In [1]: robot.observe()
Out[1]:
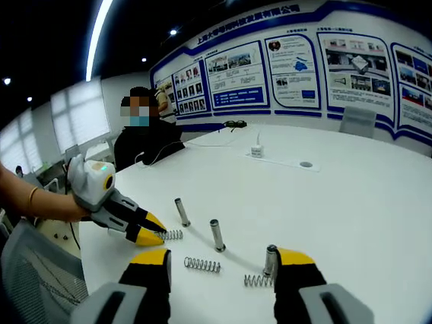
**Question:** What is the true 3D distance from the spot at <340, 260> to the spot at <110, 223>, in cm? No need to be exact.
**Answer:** 35 cm

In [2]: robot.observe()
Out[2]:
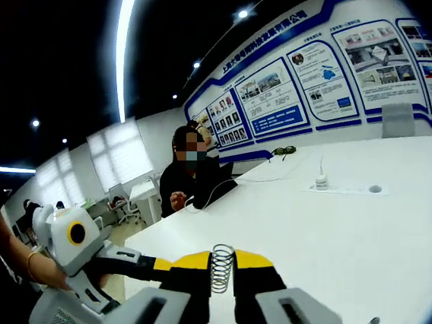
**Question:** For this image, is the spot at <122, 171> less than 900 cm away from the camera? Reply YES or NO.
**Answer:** YES

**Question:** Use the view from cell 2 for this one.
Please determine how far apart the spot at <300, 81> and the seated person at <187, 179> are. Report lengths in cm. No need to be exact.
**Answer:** 201 cm

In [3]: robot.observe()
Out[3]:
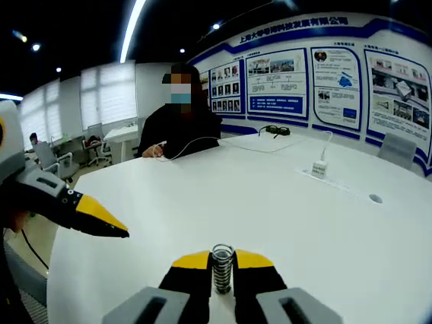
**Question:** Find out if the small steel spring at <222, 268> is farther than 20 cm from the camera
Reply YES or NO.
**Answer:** NO

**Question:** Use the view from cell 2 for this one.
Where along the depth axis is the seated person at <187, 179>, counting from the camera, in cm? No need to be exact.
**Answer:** 84 cm

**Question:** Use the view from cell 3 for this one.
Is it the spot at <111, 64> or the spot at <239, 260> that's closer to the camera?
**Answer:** the spot at <239, 260>

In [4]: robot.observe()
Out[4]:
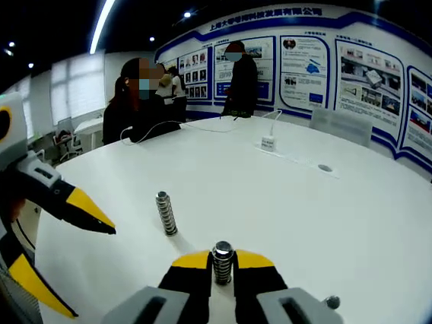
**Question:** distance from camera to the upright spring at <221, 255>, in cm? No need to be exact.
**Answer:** 9 cm

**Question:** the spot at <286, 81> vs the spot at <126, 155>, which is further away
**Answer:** the spot at <286, 81>

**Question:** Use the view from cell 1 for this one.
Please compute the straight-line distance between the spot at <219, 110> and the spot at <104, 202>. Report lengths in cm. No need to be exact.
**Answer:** 291 cm

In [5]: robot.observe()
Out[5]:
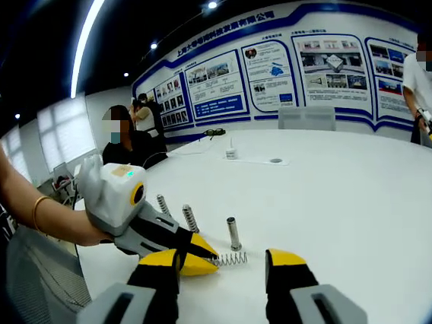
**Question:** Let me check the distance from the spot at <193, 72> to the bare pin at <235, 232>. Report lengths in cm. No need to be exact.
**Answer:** 306 cm

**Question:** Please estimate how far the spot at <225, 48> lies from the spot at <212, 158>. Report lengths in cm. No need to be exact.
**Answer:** 231 cm

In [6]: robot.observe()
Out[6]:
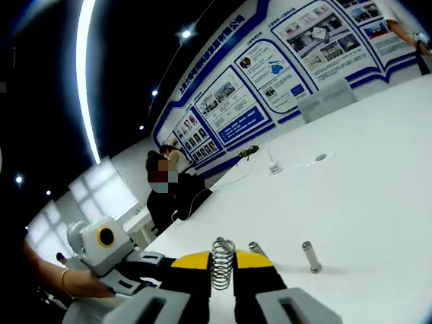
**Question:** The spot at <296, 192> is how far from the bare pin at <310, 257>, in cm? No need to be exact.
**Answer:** 23 cm

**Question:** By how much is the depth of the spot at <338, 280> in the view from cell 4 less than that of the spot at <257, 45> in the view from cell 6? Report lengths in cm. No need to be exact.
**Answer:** 164 cm

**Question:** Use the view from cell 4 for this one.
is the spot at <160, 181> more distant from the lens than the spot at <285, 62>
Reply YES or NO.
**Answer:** NO

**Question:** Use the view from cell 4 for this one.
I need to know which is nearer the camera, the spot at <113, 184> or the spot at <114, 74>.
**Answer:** the spot at <113, 184>

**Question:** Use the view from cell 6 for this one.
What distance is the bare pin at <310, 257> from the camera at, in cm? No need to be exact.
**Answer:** 14 cm

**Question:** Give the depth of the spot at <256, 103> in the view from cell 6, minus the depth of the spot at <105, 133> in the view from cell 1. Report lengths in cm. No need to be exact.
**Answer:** -141 cm

